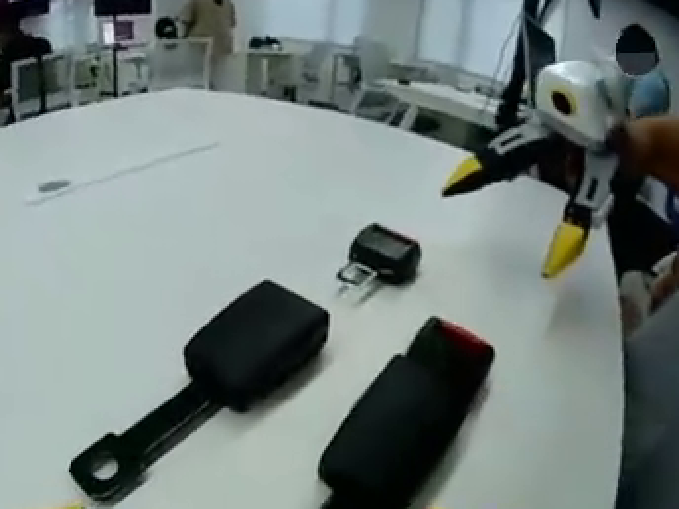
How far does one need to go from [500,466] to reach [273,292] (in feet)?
0.539

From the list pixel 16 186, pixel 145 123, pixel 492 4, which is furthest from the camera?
pixel 492 4

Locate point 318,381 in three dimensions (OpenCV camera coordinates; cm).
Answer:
(-1.0, 7.1, 22.8)

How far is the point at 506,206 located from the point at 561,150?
8.38 inches

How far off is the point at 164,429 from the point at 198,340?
2.00 inches

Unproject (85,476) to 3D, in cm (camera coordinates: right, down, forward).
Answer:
(-10.8, 9.7, 13.9)

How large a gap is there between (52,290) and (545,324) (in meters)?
0.394

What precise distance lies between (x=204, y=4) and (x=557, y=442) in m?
3.683

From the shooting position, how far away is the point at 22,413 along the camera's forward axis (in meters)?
0.160

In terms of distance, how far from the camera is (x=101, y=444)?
15.2cm

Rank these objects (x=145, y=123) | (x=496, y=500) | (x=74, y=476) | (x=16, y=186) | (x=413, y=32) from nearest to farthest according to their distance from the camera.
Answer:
(x=74, y=476), (x=496, y=500), (x=16, y=186), (x=145, y=123), (x=413, y=32)

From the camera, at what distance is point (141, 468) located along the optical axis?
0.152 m

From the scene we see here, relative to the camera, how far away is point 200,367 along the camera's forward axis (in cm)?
19.5

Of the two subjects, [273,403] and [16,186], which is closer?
[273,403]

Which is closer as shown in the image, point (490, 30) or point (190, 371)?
point (190, 371)

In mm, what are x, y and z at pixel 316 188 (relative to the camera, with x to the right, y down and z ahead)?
(-24, -76, 476)

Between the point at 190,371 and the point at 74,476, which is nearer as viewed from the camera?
the point at 74,476

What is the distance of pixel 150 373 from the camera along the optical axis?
20.7 cm

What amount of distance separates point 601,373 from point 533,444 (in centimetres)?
12.1

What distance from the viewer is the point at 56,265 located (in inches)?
10.84

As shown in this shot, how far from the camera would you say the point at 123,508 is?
0.138m

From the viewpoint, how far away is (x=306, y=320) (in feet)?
0.742

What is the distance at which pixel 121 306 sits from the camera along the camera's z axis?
0.816 feet
